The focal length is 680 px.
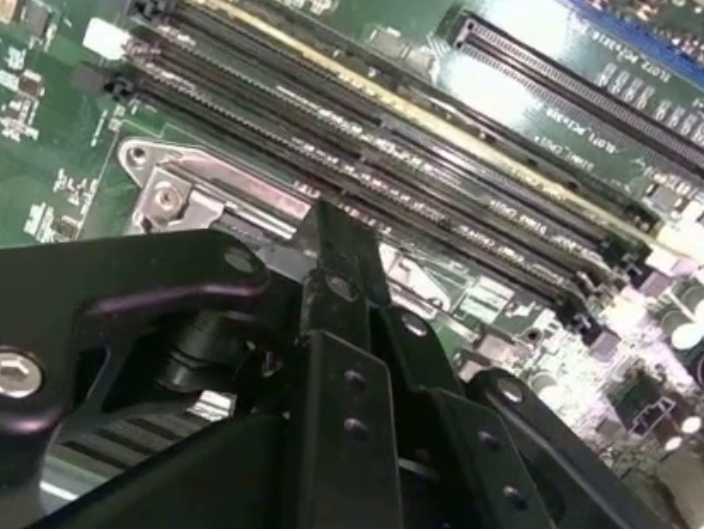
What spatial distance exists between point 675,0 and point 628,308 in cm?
9.7

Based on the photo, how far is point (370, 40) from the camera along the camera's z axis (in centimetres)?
17.1

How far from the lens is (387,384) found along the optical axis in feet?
0.326

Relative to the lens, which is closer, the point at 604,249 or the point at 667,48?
the point at 667,48

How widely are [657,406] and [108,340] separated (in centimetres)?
17.6

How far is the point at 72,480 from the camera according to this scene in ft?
0.739

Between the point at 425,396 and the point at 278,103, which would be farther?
the point at 278,103

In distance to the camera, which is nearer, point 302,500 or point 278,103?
point 302,500

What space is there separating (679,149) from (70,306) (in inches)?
5.98

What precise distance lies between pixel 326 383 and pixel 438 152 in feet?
0.344

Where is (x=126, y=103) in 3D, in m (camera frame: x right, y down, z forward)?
(-0.055, -0.040, 0.162)

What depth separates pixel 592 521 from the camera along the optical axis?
0.105 meters

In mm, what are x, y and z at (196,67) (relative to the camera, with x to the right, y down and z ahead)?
(-39, -50, 169)

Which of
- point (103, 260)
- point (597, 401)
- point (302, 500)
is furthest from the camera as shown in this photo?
point (597, 401)

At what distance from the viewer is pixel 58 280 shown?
0.281ft

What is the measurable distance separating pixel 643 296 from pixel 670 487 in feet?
0.250

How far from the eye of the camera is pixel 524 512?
0.086 m

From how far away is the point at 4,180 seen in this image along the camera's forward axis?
0.600ft

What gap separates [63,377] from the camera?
0.072 meters

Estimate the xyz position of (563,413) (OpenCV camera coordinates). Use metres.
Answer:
(0.067, 0.048, 0.222)

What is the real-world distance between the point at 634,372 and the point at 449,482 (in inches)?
5.69

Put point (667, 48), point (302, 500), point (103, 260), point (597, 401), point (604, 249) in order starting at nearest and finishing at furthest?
point (302, 500) → point (103, 260) → point (667, 48) → point (604, 249) → point (597, 401)

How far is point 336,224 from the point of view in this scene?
15.3cm
